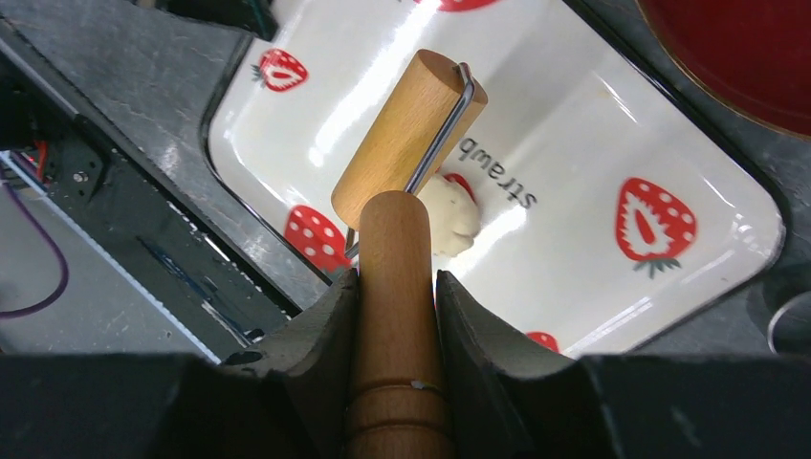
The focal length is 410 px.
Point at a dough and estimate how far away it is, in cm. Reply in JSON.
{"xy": [454, 215], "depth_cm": 28.8}
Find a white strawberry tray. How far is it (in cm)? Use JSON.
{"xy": [632, 225], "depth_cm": 27.3}
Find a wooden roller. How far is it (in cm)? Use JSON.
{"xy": [424, 98], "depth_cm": 17.2}
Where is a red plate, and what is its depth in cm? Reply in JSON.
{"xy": [735, 42], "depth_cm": 22.3}
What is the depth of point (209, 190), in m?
0.376
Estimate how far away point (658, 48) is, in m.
0.236
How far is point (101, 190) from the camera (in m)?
0.411
